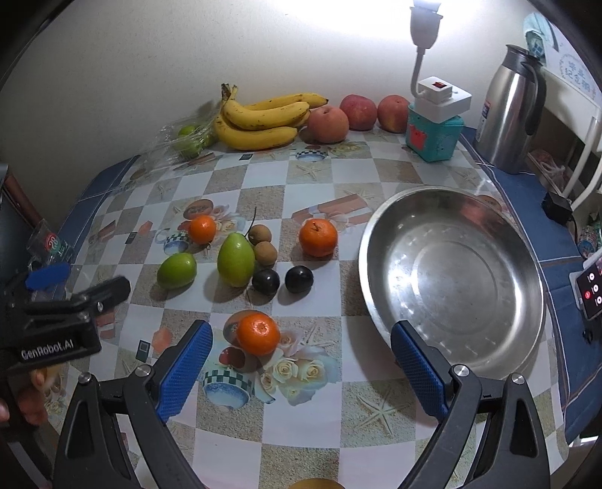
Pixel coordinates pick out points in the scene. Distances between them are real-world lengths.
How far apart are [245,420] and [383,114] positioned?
1.647 ft

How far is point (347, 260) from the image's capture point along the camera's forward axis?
239 millimetres

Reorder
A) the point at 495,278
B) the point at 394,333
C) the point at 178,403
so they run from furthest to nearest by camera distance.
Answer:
1. the point at 495,278
2. the point at 394,333
3. the point at 178,403

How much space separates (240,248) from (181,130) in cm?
43.6

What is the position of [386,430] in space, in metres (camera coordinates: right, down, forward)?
(0.073, 0.145, 0.145)

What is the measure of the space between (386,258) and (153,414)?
0.23 meters

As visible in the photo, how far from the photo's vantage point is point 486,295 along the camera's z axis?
192mm

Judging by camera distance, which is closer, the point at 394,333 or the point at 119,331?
the point at 394,333

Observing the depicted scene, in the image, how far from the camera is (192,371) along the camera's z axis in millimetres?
85

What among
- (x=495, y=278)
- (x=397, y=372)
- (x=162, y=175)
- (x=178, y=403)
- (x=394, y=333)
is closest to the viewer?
(x=178, y=403)

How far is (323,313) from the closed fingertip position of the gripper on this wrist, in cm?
8.7

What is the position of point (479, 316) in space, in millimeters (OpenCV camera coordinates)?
(189, 60, 183)

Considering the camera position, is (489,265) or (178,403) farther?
(489,265)

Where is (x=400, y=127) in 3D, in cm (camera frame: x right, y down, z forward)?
(19.1, -25.0, 35.8)

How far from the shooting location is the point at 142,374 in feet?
0.20

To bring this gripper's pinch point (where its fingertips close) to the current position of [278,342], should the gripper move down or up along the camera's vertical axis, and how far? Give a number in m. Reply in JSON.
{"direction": "down", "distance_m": 0.041}

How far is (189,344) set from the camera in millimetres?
86

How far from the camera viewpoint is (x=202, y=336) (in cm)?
9.9

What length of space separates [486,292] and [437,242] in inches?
3.38

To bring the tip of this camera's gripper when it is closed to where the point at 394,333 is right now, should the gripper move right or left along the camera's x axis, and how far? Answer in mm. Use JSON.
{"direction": "right", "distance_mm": 46}

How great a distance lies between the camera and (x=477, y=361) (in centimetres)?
15.9

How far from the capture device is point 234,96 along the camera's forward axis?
1.169 ft

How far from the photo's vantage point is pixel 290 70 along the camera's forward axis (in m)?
0.36

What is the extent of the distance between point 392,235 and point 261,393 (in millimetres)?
208

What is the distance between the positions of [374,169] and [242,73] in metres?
0.36

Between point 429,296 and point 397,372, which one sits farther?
point 429,296

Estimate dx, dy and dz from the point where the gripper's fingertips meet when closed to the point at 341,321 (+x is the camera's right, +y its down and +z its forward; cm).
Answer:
(3.7, 2.1, 7.6)
